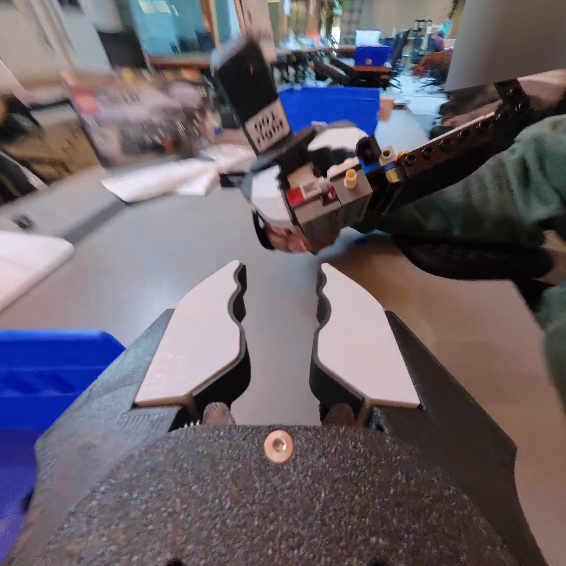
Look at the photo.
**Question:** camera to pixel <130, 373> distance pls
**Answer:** I'd say 0.067 m.

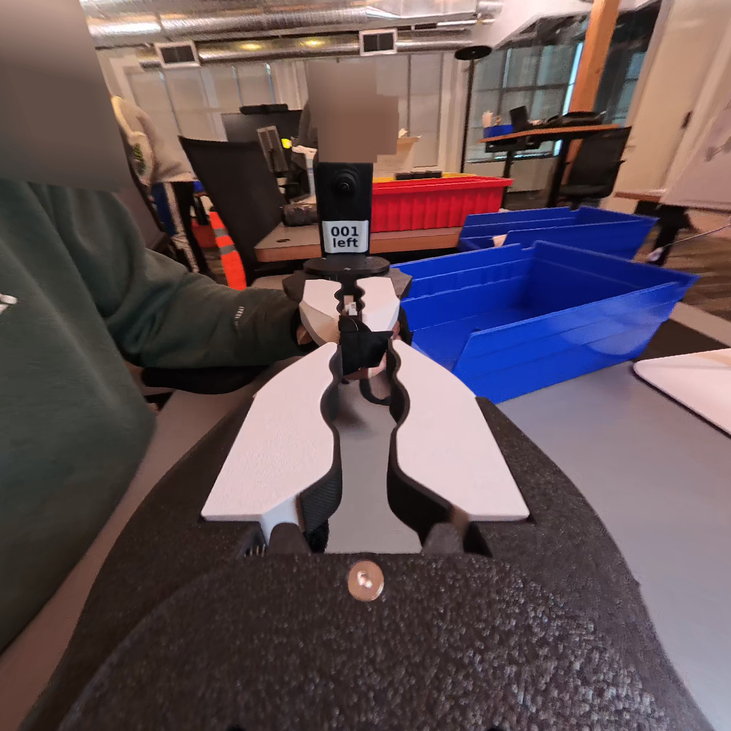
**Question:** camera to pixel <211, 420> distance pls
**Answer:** I'd say 0.330 m.

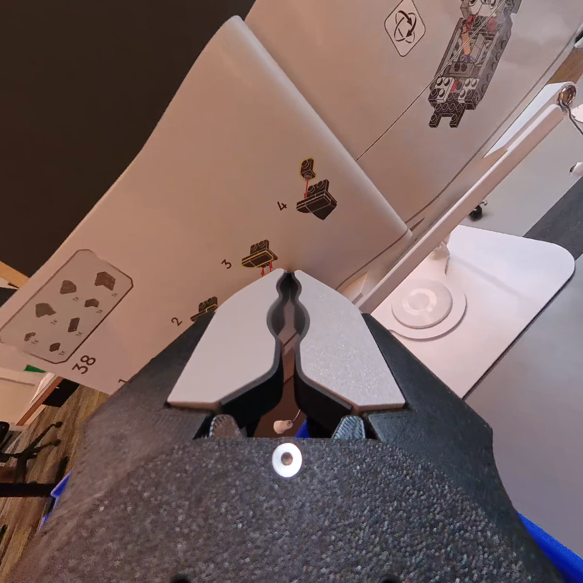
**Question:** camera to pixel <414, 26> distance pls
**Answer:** I'd say 0.106 m.

